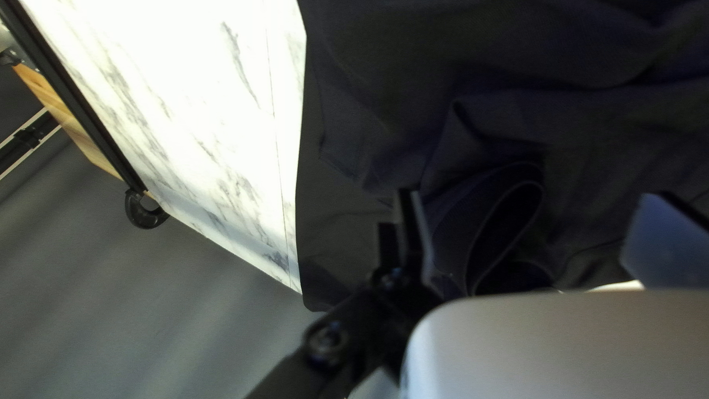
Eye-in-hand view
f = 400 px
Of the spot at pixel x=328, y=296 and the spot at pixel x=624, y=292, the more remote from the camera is the spot at pixel x=328, y=296.
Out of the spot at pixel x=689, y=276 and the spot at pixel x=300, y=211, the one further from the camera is the spot at pixel x=300, y=211.
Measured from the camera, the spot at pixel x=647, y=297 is 3.0 inches away.
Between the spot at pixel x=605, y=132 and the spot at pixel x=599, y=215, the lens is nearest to the spot at pixel x=605, y=132.
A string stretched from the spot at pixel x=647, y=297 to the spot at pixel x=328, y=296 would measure 20.8 inches.
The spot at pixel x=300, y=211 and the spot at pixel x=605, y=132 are 11.3 inches apart.
